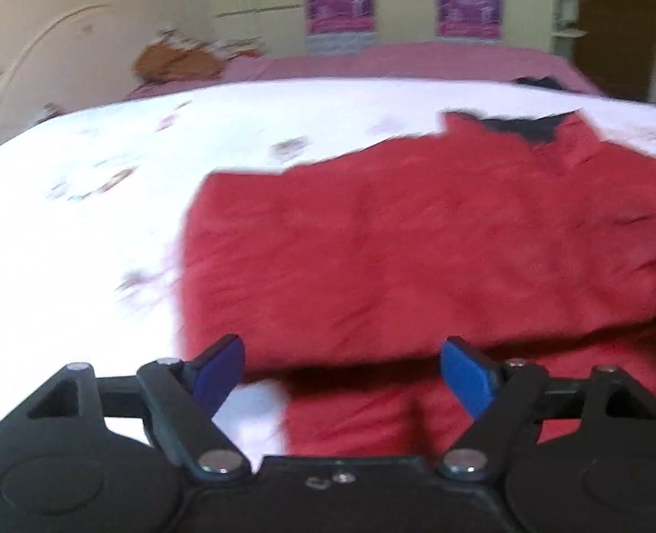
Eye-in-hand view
The point at (x=651, y=91) lies at roughly 241 centimeters from the camera.
The point at (x=98, y=322) lies at roughly 23 centimeters from the camera.
The point at (x=470, y=75) lies at roughly 134 centimeters from the camera.
The point at (x=393, y=49) lies at roughly 168 centimeters from the camera.
